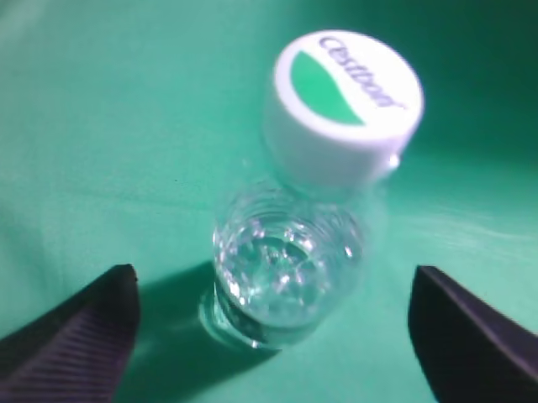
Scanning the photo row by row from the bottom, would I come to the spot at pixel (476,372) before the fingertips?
Yes.
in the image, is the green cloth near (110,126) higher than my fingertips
Yes.
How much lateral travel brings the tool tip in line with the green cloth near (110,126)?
Should be 110 millimetres left.
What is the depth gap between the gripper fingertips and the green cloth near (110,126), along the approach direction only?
Roughly 171 millimetres.
